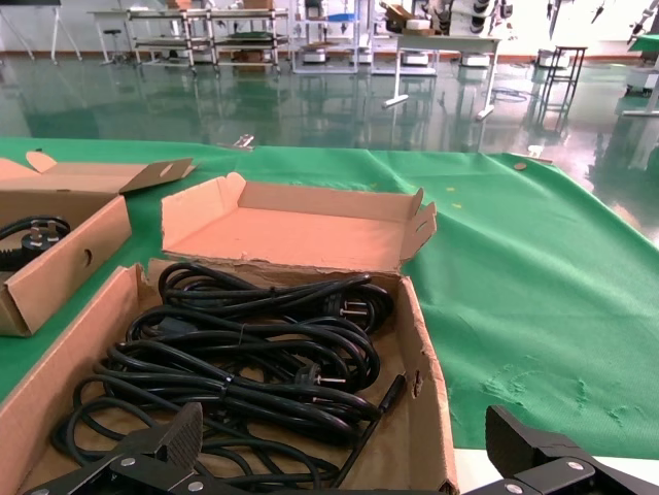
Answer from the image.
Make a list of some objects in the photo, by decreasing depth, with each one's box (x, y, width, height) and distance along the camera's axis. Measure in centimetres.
1. metal shelf cart: [211, 8, 78, 65]; 550.7 cm
2. metal shelf cart: [290, 0, 71, 74]; 548.4 cm
3. metal shelf cart: [128, 9, 89, 64]; 544.3 cm
4. metal shelf cart: [367, 0, 73, 76]; 524.6 cm
5. black stool: [547, 45, 40, 43]; 447.9 cm
6. white table: [383, 35, 118, 85]; 356.3 cm
7. open cardboard box: [0, 152, 193, 184]; 46.8 cm
8. open cardboard box: [0, 173, 457, 322]; 46.4 cm
9. coiled black power cable: [0, 216, 71, 55]; 41.4 cm
10. coiled black power cable: [53, 263, 340, 229]; 29.4 cm

